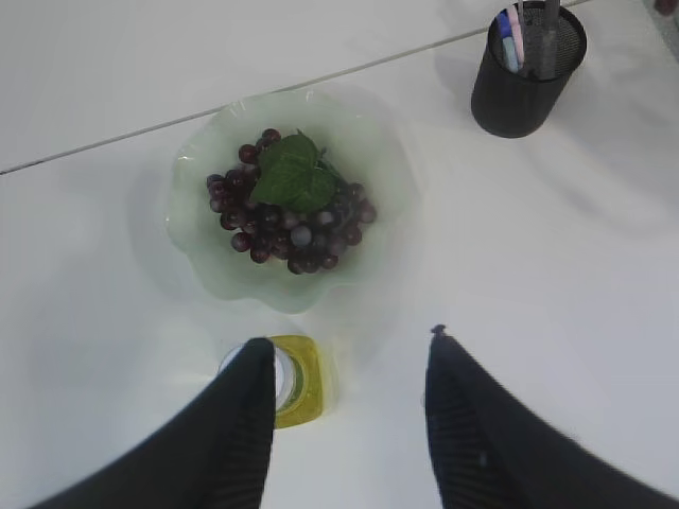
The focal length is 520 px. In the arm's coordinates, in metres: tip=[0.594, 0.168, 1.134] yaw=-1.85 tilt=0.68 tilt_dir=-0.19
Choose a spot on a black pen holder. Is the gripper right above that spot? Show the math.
Black pen holder: pixel (512, 103)
Where the gripper would land: (371, 397)
Error right in the image ≈ 0.134 m
Error up in the image ≈ 0.260 m
Image right, in the arm's axes = (cos(yaw), sin(yaw)) = (cos(-1.85), sin(-1.85)) = (-0.276, -0.961)
Image up, in the arm's axes = (-sin(yaw), cos(yaw)) = (0.961, -0.276)
Move = error right * image right + error up * image up = 0.134 * (-0.276, -0.961) + 0.260 * (0.961, -0.276) = (0.213, -0.201) m
Goal = tip + move = (0.594, 0.168) + (0.213, -0.201) = (0.807, -0.033) m
Distance to move = sqrt(0.213^2 + (-0.201)^2) = 0.293 m
Lined up (within 0.02 m)? 0.293 >= 0.02, so no
